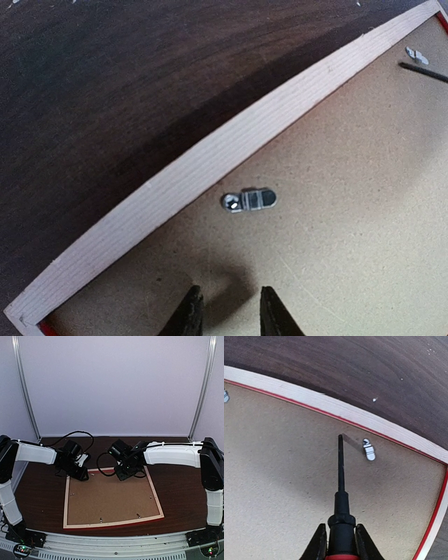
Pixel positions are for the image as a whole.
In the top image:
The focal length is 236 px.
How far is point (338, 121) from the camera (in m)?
0.11
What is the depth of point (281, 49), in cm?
11.7
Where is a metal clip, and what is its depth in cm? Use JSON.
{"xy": [250, 201], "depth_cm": 10.0}
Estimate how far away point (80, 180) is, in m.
0.10
